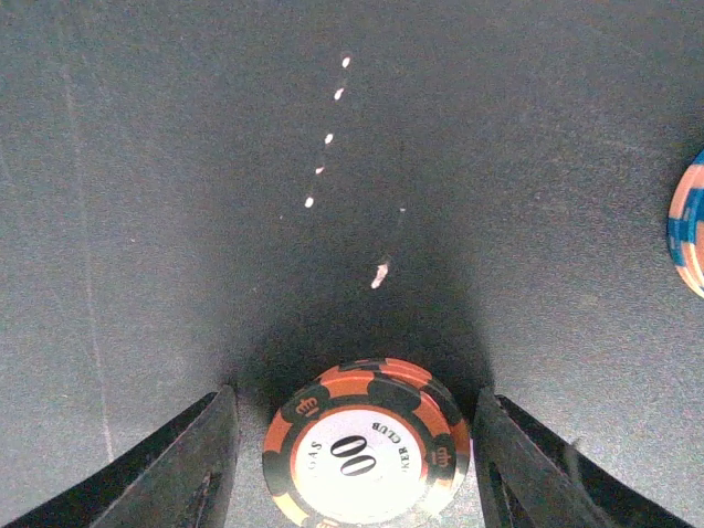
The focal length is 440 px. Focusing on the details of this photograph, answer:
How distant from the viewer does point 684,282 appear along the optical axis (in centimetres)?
8.9

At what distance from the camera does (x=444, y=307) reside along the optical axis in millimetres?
90

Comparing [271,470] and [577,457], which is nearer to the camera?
[577,457]

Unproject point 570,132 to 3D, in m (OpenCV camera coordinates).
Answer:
(0.042, -0.025, 0.082)

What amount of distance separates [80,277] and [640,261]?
116mm

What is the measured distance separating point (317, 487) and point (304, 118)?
7.3 cm

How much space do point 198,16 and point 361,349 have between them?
0.235 feet

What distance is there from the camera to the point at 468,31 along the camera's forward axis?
3.10 inches

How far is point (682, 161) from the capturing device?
8.3cm

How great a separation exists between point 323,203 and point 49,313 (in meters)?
0.063

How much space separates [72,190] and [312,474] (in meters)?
0.074

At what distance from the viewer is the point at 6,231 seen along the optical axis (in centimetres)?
8.8

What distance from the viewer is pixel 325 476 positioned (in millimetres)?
86

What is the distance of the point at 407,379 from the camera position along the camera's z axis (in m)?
0.087

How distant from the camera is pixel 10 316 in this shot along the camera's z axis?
0.302 feet

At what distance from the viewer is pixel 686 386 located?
0.094 metres

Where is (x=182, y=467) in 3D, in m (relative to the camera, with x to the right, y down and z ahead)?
(-0.027, 0.032, 0.068)

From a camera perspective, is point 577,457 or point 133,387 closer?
point 577,457

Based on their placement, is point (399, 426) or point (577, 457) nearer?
point (577, 457)

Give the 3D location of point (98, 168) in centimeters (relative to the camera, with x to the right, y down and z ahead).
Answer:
(-5.0, -1.9, 8.5)

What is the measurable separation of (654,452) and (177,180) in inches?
4.73
